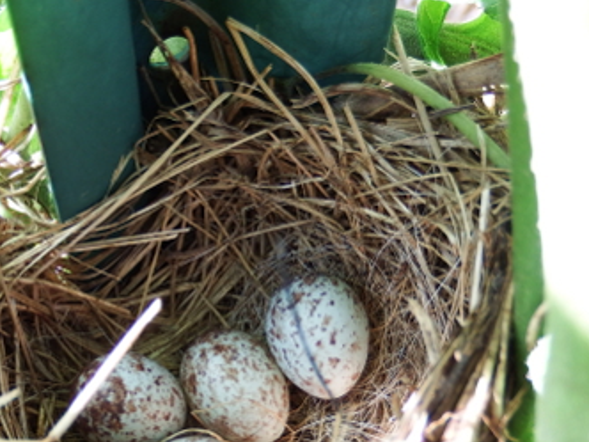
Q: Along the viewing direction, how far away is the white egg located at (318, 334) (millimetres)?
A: Somewhere near 193 millimetres.
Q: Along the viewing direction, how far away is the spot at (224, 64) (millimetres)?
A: Somewhere near 197 millimetres.
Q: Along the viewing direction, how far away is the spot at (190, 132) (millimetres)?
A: Somewhere near 194 millimetres.
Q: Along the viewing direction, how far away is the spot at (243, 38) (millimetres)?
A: Somewhere near 195 millimetres.
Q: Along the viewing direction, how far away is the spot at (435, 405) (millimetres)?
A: Somewhere near 156 millimetres.
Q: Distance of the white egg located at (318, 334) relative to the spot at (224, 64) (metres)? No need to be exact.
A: Best guess: 0.05 metres.
